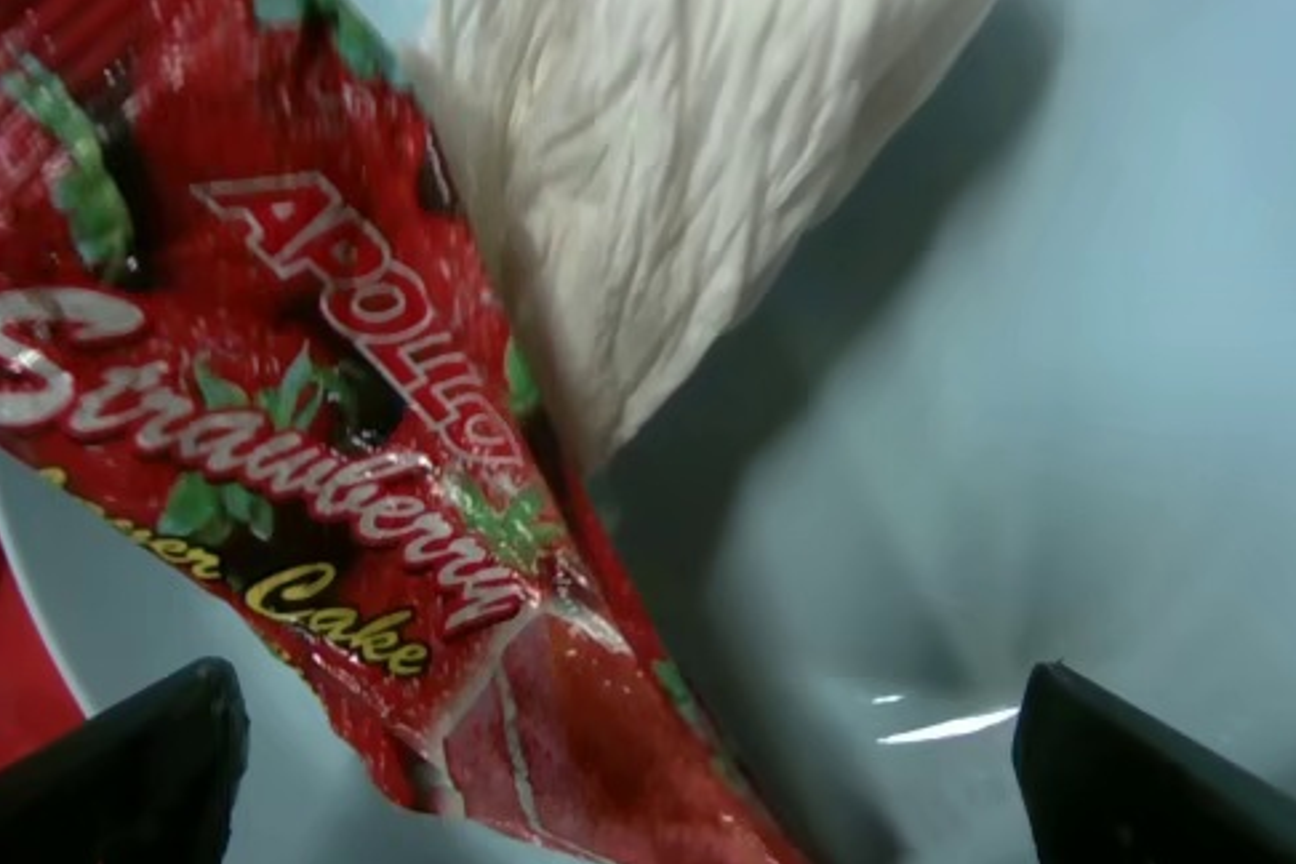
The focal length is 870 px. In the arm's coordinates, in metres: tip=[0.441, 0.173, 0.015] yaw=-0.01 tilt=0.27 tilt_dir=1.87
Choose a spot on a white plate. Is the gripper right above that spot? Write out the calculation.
White plate: pixel (1078, 430)
Going straight down, the gripper lands at: (627, 704)
Offset right in the image ≈ 0.051 m
Offset up in the image ≈ 0.030 m
Image right, in the arm's axes = (cos(yaw), sin(yaw)) = (cos(-0.01), sin(-0.01)) = (1.000, -0.010)
Image up, in the arm's axes = (-sin(yaw), cos(yaw)) = (0.010, 1.000)
Move = offset right × image right + offset up × image up = 0.051 × (1.000, -0.010) + 0.030 × (0.010, 1.000) = (0.051, 0.029) m
Goal = tip + move = (0.441, 0.173) + (0.051, 0.029) = (0.492, 0.202) m
Distance to move = √(0.051² + 0.029²) = 0.059 m
Lined up (within 0.02 m)? 0.059 ≥ 0.02, so no
